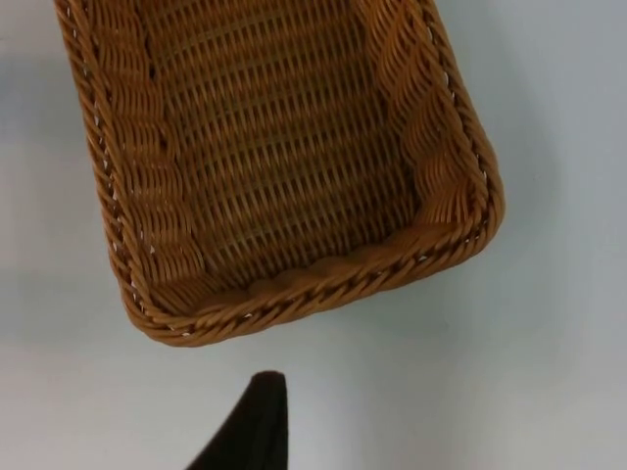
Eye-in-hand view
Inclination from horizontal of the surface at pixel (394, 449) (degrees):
0°
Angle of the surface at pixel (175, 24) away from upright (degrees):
87°
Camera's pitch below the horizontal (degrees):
79°
